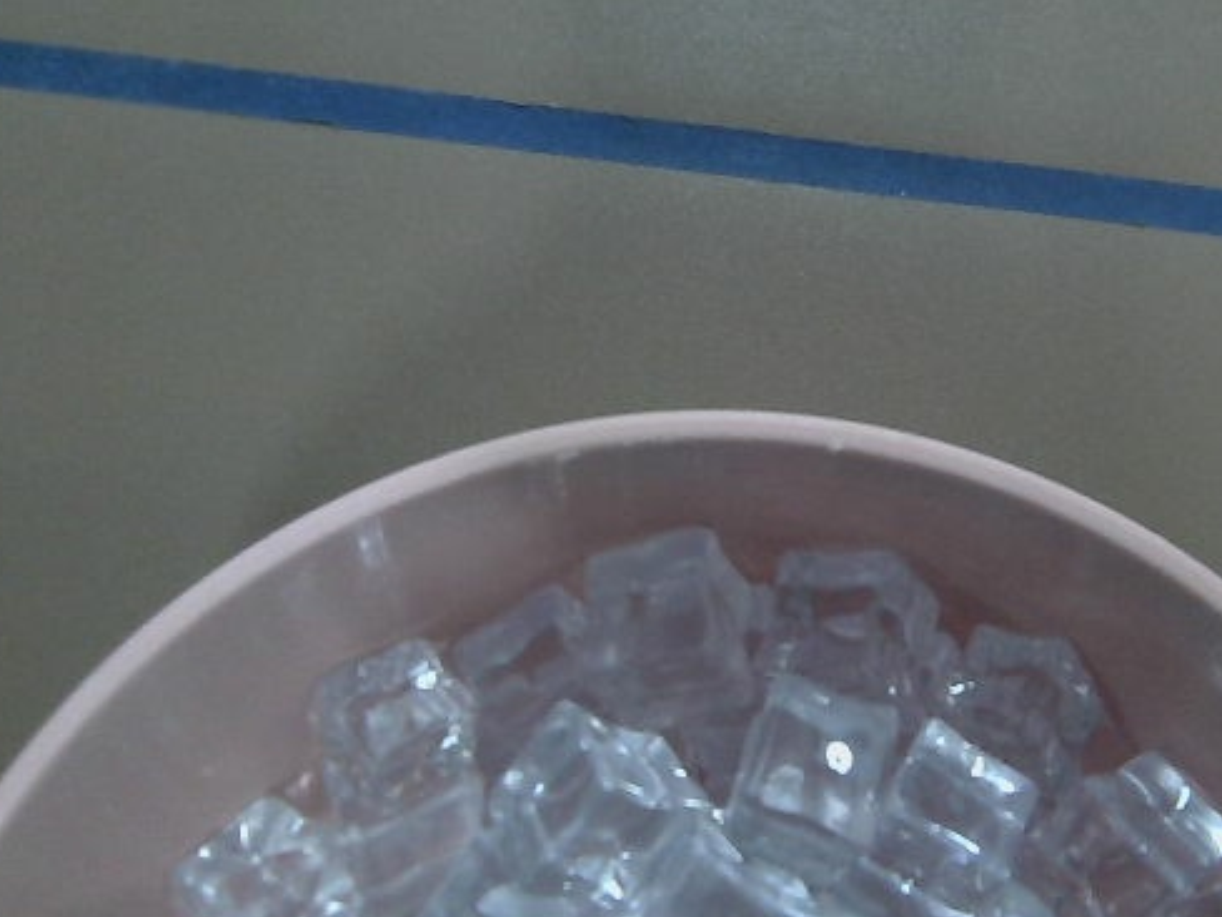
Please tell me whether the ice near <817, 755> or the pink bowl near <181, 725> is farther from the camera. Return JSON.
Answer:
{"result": "ice"}
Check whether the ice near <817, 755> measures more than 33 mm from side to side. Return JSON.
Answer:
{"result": false}
